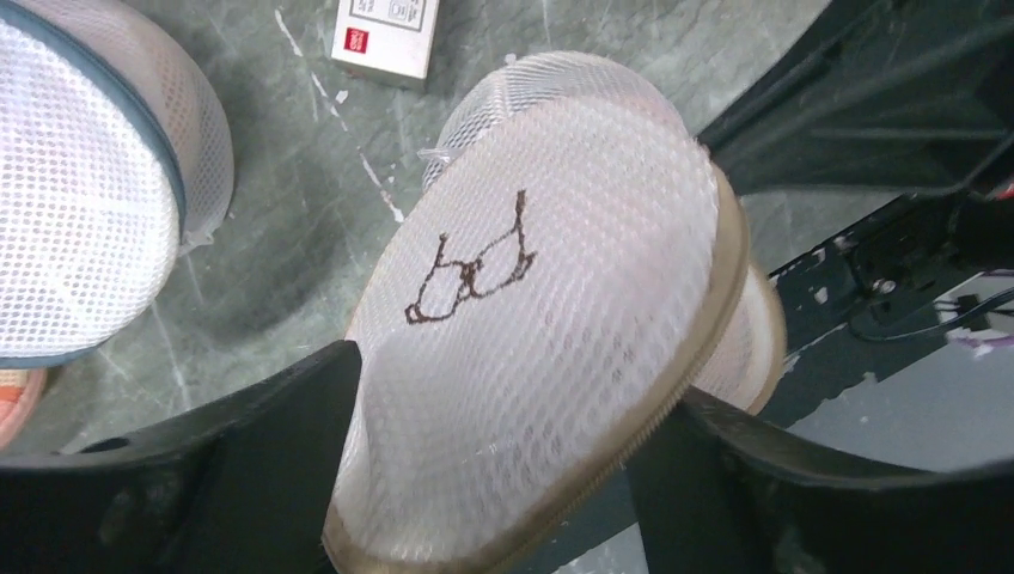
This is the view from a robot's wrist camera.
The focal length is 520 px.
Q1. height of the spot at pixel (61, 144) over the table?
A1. Its height is 0.122 m.

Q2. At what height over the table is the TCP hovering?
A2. The tips are 0.210 m up.

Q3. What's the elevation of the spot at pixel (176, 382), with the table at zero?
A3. Its height is 0.000 m.

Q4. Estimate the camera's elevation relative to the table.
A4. The camera is at 0.355 m.

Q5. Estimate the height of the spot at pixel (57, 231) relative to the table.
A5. It's 0.111 m up.

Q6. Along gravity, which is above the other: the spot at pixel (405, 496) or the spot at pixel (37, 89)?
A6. It's the spot at pixel (405, 496).

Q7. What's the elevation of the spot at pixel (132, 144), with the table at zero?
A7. It's 0.130 m up.

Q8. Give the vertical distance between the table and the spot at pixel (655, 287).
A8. It's 0.261 m up.

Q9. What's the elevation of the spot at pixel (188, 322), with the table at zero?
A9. Its height is 0.000 m.

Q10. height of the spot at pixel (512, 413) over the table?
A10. It's 0.254 m up.

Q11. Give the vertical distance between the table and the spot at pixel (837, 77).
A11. It's 0.227 m up.

